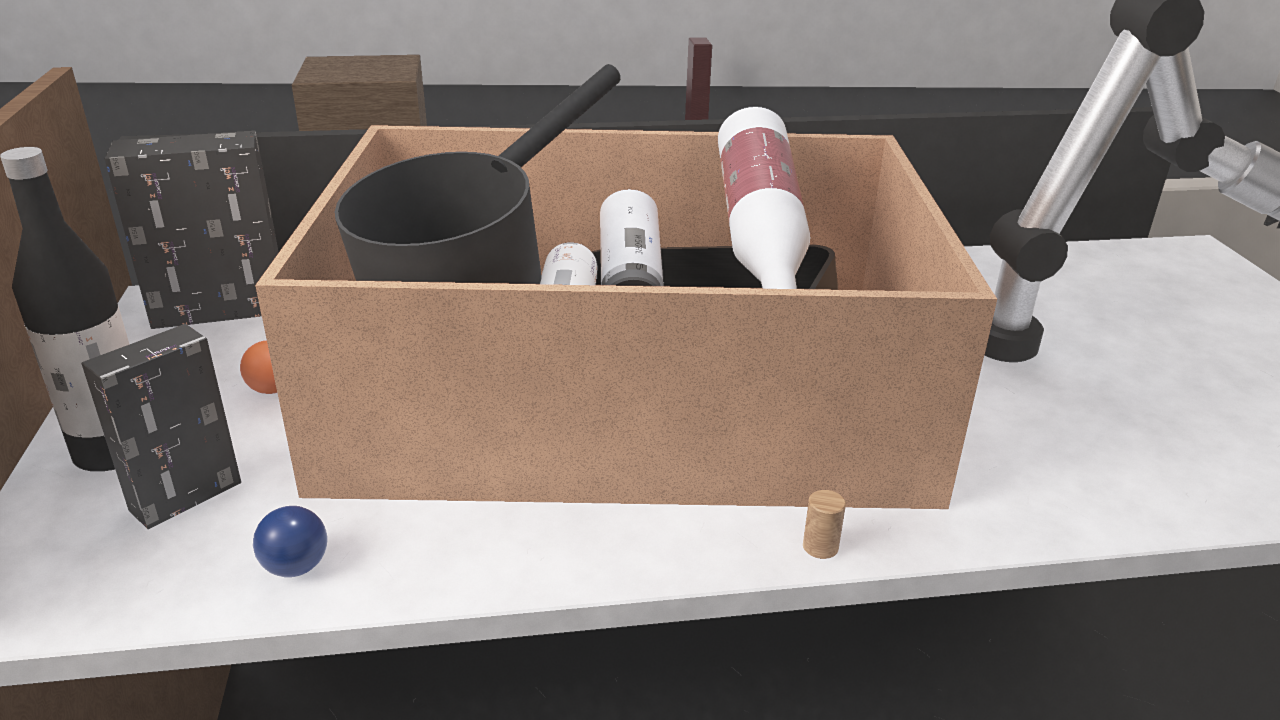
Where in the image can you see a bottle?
(62,306)

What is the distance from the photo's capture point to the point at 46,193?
0.838 m

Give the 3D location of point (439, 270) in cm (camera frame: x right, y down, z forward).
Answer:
(-16.5, -7.4, 82.6)

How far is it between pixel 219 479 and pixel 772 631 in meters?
1.054

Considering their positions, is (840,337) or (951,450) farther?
(951,450)

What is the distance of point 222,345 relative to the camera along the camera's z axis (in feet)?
3.777

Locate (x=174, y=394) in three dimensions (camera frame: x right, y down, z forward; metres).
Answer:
(-0.396, 0.029, 0.852)

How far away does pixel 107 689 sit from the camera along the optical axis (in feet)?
3.717

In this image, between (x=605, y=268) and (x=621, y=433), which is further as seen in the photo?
(x=605, y=268)

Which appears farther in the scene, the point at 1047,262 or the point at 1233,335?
the point at 1233,335

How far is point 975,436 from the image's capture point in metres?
1.026

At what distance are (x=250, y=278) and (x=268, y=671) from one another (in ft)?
2.448

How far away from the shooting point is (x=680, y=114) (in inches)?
160.99

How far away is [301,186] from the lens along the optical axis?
138.3 centimetres

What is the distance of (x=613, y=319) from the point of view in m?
0.822

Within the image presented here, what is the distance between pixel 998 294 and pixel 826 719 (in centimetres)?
76.1

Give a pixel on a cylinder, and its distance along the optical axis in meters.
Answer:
(824, 524), 0.845 meters

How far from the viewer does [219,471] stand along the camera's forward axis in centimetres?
91.5

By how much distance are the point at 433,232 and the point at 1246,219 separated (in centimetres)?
164.7
